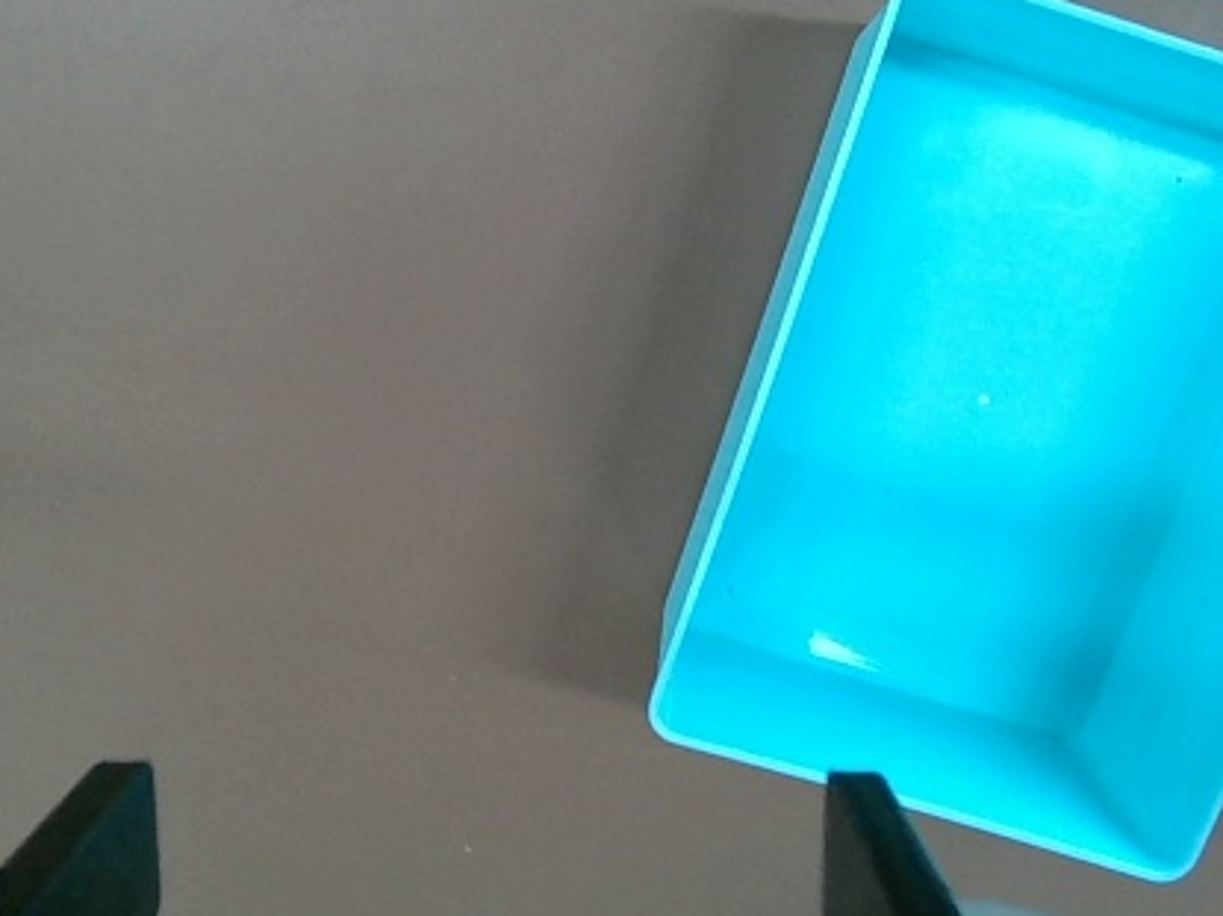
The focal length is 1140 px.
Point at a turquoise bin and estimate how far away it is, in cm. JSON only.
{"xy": [1071, 455], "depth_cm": 54.0}
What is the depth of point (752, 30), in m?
0.511
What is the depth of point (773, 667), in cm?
55.1
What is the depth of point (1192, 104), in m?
0.477
